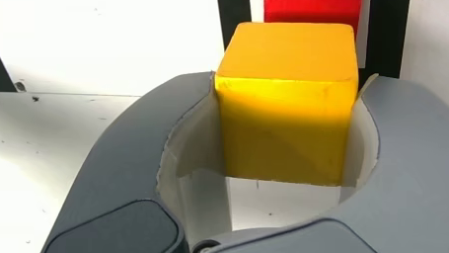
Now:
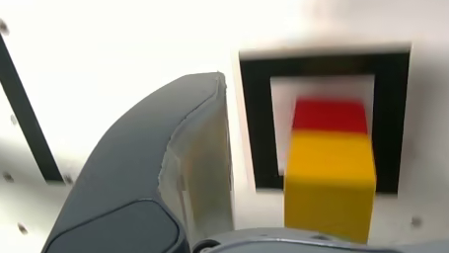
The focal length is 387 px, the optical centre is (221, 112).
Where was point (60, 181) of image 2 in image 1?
[13, 90]
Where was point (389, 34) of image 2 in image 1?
out of view
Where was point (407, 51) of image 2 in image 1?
out of view
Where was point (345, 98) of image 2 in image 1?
out of view
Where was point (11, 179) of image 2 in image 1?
out of view
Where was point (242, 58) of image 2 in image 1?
out of view
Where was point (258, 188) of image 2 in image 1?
hidden
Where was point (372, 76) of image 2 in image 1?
out of view
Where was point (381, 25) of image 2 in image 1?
out of view
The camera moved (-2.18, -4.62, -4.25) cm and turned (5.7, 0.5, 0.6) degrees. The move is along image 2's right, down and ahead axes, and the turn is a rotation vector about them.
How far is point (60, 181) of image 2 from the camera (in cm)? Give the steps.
In image 1: (13, 90)
Lens distortion: small
With the camera's turn undone = (13, 90) rotated by (-5.7, -0.5, -0.6) degrees = (9, 131)
Parallax in x = 9 − 60 = -51 px
Pixels from centre = 9 − 221 = -212 px
Depth = (focal length × move right − pixels from centre × move ahead) ÷ parallax = (387 × (-2.18) − (-212) × (-4.25)) ÷ (-51) = (-843.66 − 901) ÷ (-51) = -1744.66 ÷ (-51) = 34.2 cm
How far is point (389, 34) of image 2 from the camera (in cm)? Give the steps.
In image 1: out of view, so can't triangulate
Depth ≈ 21.0 cm
